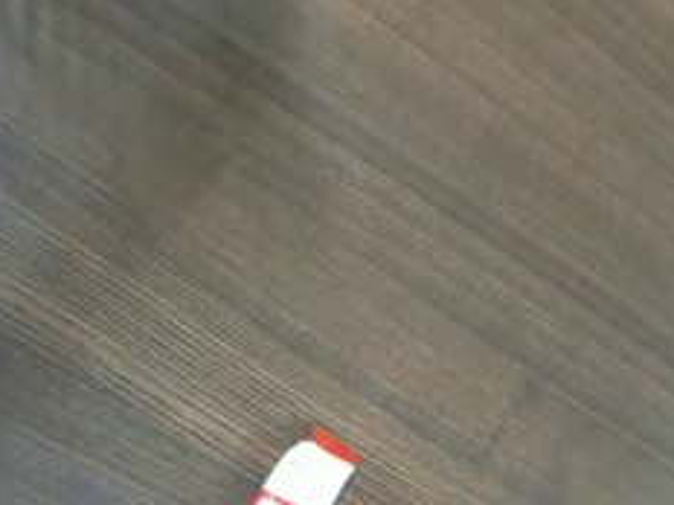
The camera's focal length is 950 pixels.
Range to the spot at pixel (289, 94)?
Approximately 41.3 cm
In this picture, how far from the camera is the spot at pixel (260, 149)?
Approximately 40.1 cm
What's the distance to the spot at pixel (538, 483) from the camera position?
Approximately 40.9 cm
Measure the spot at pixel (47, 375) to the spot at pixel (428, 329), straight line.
Approximately 15.1 cm
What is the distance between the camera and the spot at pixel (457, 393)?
Approximately 40.6 cm
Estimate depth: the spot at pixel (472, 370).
Approximately 41.1 cm
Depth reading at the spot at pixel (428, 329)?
Approximately 40.8 cm
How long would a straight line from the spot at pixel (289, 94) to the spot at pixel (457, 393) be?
Approximately 14.7 cm
